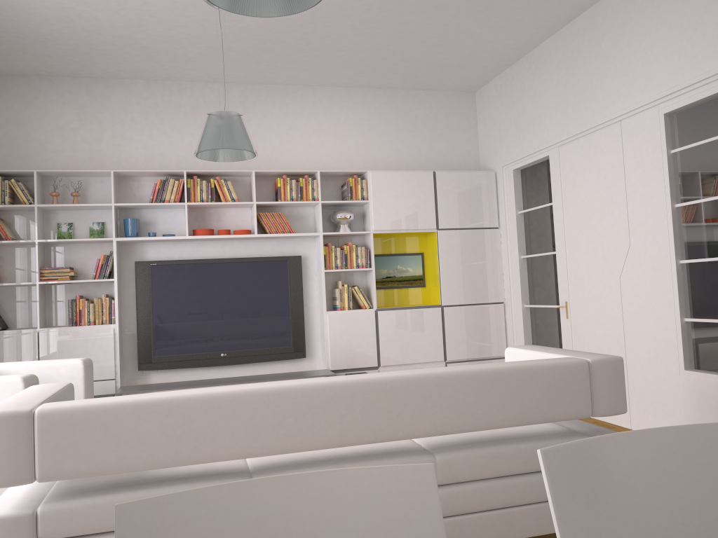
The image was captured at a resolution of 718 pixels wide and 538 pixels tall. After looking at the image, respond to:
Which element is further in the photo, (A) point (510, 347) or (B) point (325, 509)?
(A) point (510, 347)

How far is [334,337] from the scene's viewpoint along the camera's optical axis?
6351mm

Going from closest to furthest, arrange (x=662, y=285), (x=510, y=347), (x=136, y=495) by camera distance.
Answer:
(x=136, y=495) < (x=510, y=347) < (x=662, y=285)

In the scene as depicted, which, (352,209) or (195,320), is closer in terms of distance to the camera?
(195,320)

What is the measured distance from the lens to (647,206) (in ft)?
15.4

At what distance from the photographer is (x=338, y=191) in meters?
6.78

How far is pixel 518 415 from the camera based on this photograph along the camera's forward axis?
2656 millimetres

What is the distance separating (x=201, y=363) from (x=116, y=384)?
2.69ft

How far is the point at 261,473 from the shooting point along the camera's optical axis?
2.42m

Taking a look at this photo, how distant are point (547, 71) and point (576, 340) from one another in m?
2.54

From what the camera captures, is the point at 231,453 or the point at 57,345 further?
the point at 57,345

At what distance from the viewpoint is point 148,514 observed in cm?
87

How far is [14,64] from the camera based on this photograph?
585 centimetres

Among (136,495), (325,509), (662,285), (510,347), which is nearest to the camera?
(325,509)

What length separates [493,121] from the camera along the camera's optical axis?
6.99m

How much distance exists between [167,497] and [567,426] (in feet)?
8.30

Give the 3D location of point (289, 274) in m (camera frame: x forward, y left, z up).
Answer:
(6.50, 0.72, -0.19)

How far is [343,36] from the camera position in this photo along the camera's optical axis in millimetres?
5577

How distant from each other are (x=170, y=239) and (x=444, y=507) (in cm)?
432

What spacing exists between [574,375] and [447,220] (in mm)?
4129

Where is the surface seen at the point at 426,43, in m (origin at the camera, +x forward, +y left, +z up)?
(5.83, -0.63, 2.00)

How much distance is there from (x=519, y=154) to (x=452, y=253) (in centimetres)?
126

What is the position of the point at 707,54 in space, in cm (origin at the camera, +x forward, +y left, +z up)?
(409, -230, 133)
